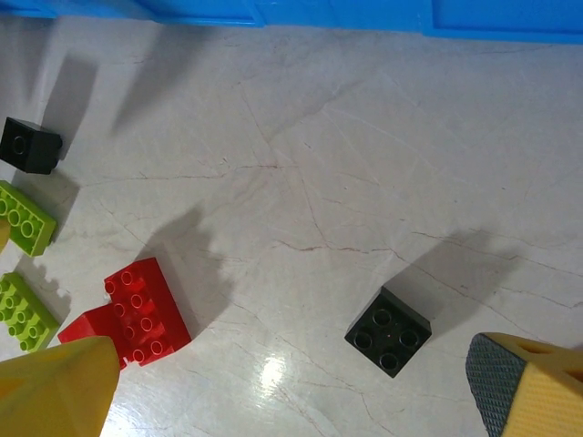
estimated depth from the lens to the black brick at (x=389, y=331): 0.181 m
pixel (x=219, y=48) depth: 0.226 m
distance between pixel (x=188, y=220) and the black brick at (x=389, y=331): 0.143 m
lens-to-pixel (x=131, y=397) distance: 0.262 m
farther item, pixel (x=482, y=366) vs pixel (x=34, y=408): Pixel (x=482, y=366)
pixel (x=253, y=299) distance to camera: 0.227 m
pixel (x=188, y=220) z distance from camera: 0.239 m
